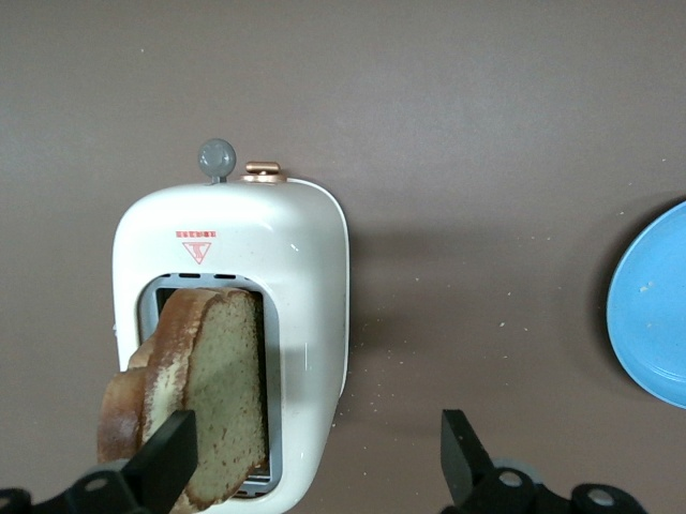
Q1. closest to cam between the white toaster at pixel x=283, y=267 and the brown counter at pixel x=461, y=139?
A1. the white toaster

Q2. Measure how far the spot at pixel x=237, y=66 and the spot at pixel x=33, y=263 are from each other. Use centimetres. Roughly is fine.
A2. about 30 centimetres

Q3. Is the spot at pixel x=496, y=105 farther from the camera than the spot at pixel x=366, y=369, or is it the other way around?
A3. the spot at pixel x=366, y=369

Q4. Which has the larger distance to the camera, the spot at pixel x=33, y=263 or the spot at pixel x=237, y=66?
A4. the spot at pixel x=33, y=263

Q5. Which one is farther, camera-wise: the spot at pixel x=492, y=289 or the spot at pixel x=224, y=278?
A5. the spot at pixel x=492, y=289

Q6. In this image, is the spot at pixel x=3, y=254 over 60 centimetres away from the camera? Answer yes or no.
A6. no

